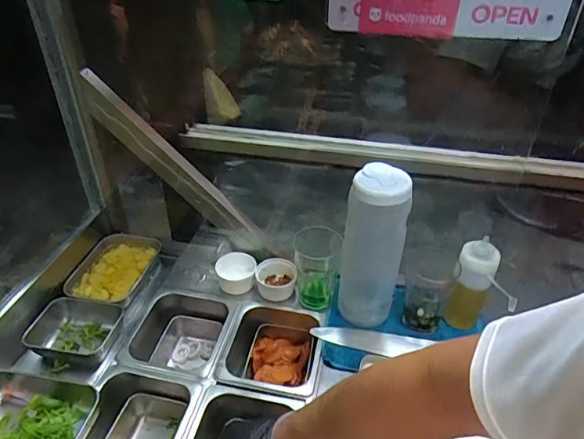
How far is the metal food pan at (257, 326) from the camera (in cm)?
78.4
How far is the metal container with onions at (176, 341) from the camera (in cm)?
80.2
